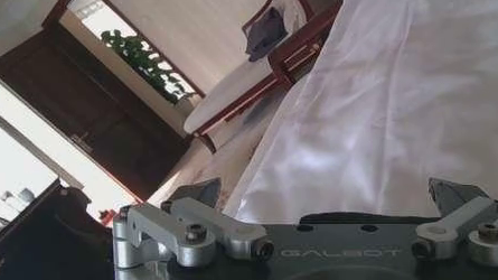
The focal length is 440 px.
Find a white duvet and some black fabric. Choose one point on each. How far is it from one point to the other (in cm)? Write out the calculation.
White duvet: at (495, 55), depth ≈ 41.2 cm
Black fabric: at (266, 33), depth ≈ 334.1 cm
Gap across the image ≈ 60.2 cm
Depth gap = 334.1 − 41.2 = 292.9 cm
Straight-line distance = √(gap across the image² + depth gap²) = √(60.2² + 292.9²) = 299.0 cm
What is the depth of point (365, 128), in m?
0.47
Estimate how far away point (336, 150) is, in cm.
50.1
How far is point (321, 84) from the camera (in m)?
0.78
